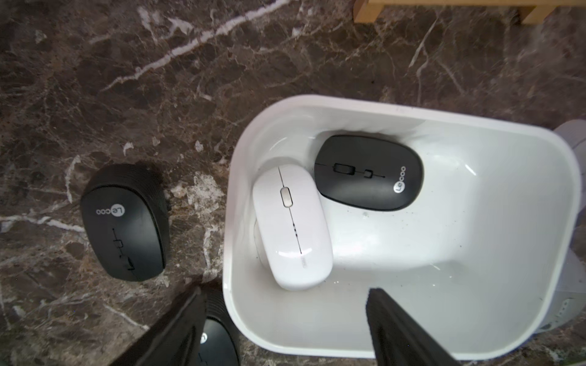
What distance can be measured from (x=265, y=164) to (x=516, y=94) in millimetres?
249

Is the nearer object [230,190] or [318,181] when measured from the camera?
[230,190]

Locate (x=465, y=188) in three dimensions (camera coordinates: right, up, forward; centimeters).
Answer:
(18.1, -0.6, 20.7)

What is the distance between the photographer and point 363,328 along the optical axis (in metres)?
0.168

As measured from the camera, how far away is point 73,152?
17.8 centimetres

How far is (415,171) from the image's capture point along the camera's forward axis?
168mm

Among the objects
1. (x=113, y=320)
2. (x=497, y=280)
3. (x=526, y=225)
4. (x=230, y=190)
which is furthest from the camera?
(x=113, y=320)

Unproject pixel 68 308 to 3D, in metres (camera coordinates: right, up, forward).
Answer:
(-0.210, -0.114, 0.197)

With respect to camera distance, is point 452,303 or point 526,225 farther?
point 452,303

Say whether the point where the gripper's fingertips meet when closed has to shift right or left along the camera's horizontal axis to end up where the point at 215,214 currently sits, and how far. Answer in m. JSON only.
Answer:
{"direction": "left", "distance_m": 0.067}

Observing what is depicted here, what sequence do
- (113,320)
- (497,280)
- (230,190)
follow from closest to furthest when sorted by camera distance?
(230,190)
(497,280)
(113,320)

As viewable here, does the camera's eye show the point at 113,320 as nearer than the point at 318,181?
No

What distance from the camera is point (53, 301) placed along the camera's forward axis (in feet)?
0.640

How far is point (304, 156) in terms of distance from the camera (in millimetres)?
191

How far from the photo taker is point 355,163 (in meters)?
0.170

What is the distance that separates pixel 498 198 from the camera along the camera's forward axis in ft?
0.594

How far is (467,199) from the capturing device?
209 millimetres

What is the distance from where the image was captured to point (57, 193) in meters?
0.182

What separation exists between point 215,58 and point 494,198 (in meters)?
0.275

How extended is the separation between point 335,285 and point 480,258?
0.143 metres

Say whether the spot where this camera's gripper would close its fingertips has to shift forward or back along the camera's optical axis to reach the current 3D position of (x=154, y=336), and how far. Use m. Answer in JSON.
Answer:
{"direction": "back", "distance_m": 0.030}

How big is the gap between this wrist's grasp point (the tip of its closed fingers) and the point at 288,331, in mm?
84

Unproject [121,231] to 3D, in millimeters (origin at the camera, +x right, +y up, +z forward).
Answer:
(-129, -36, 160)

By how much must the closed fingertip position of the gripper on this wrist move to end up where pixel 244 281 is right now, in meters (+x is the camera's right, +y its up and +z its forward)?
(-0.033, -0.022, 0.066)

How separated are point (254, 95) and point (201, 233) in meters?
0.130

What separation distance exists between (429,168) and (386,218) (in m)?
0.062

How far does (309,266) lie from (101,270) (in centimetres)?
19.6
